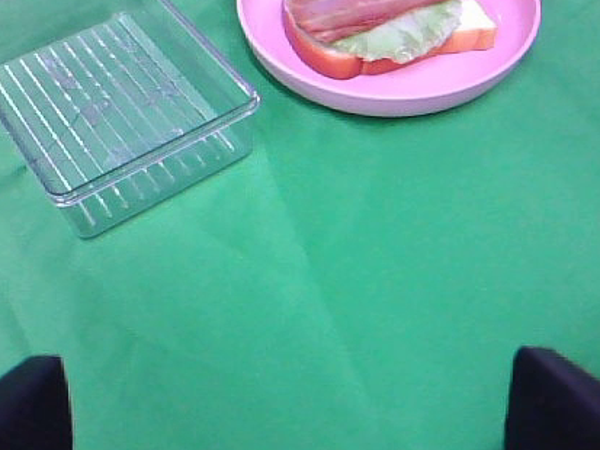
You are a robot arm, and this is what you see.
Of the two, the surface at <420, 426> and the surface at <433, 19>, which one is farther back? surface at <433, 19>
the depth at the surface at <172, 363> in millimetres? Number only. 377
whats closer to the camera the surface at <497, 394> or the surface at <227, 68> surface at <497, 394>
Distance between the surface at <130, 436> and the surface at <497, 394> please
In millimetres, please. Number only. 186
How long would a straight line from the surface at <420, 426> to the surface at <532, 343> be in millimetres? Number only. 78
